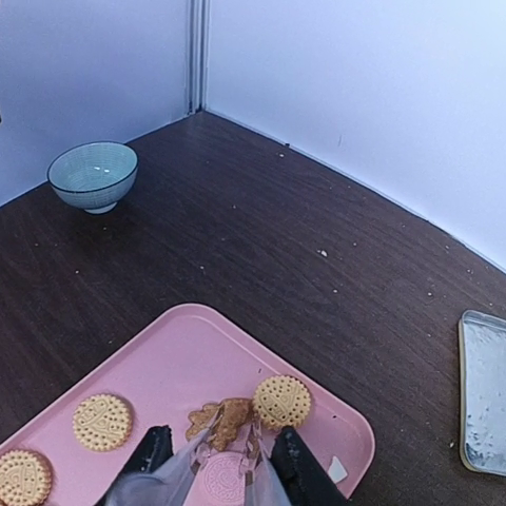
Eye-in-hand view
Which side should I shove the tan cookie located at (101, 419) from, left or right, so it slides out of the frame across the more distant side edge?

left

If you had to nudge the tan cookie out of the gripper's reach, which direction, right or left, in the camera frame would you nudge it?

left

